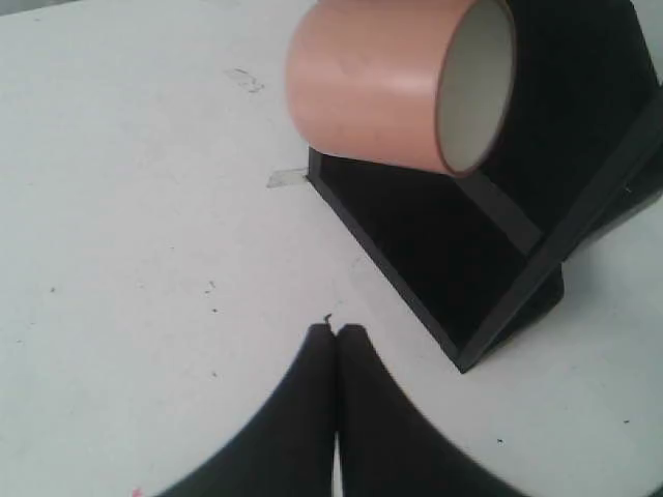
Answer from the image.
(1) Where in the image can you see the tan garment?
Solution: I don't see the tan garment anywhere in the frame.
(2) From the viewpoint of this shot, is the table at pixel (136, 207) under 0.3 metres away? Write 1 for yes and 0 for no.
Solution: 0
(3) pink mug visible? Write 1 for yes and 0 for no.
Solution: 1
(4) How far does the camera sit from the spot at pixel (97, 275)?
Solution: Approximately 0.409 metres
